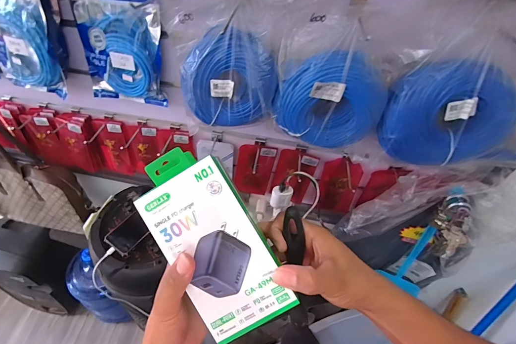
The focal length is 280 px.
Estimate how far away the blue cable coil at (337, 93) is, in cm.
46.9
